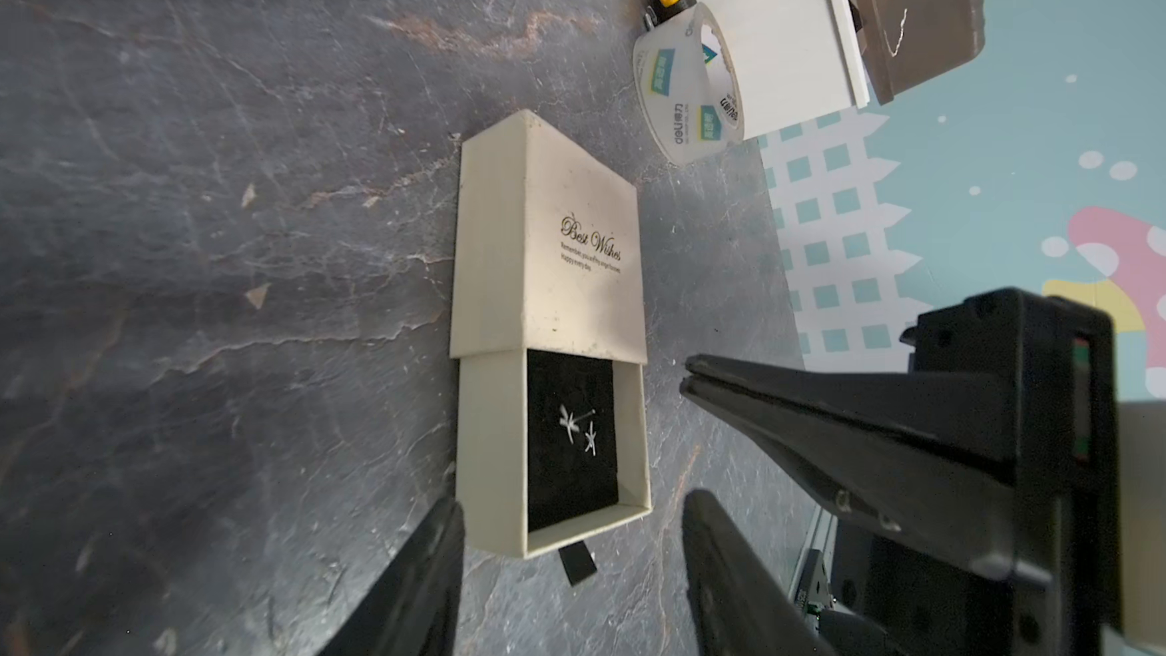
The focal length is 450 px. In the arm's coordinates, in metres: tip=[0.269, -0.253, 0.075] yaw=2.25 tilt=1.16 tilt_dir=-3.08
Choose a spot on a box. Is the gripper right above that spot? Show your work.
Box: at (549, 308)
Where the gripper would land: (398, 504)
Offset right in the picture ≈ 0.023 m
Offset up in the picture ≈ 0.054 m
Picture right, in the arm's axes = (cos(yaw), sin(yaw)) = (cos(2.25), sin(2.25)) = (-0.628, 0.778)
Picture up, in the arm's axes = (-sin(yaw), cos(yaw)) = (-0.778, -0.628)
Move = offset right × picture right + offset up × picture up = 0.023 × (-0.628, 0.778) + 0.054 × (-0.778, -0.628) = (-0.056, -0.016) m
New position = tip + move = (0.269, -0.253) + (-0.056, -0.016) = (0.213, -0.269) m
Distance to move = √((-0.056)² + (-0.016)²) = 0.058 m
Lined up (within 0.02 m)? 0.058 ≥ 0.02, so no
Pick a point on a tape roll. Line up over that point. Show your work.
Tape roll: at (682, 67)
Where the gripper would land: (398, 504)
Offset right in the picture ≈ 0.156 m
Offset up in the picture ≈ 0.249 m
Picture right, in the arm's axes = (cos(yaw), sin(yaw)) = (cos(2.25), sin(2.25)) = (-0.628, 0.778)
Picture up, in the arm's axes = (-sin(yaw), cos(yaw)) = (-0.778, -0.628)
Move = offset right × picture right + offset up × picture up = 0.156 × (-0.628, 0.778) + 0.249 × (-0.778, -0.628) = (-0.292, -0.035) m
New position = tip + move = (0.269, -0.253) + (-0.292, -0.035) = (-0.023, -0.288) m
Distance to move = √((-0.292)² + (-0.035)²) = 0.294 m
Already lined up (within 0.02 m)? 0.294 ≥ 0.02, so no
